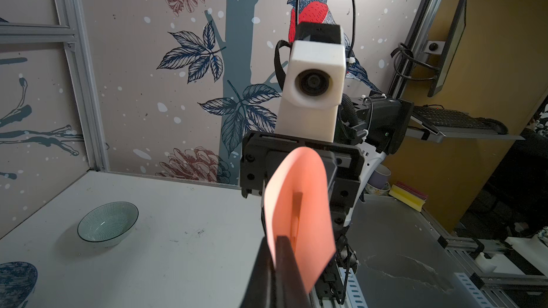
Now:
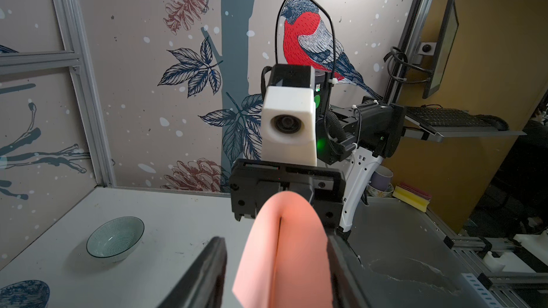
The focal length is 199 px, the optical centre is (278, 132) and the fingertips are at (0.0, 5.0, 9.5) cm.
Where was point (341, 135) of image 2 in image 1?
[354, 120]
